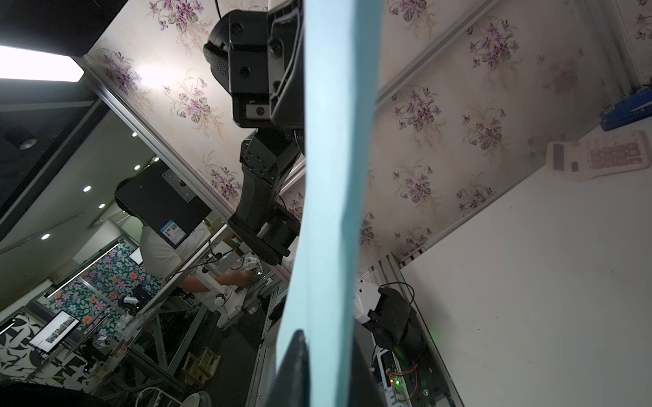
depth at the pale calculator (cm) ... 58
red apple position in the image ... Not in frame.
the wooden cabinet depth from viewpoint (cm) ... No wooden cabinet in this image.
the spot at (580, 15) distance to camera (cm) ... 65
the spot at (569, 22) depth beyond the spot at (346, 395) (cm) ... 59
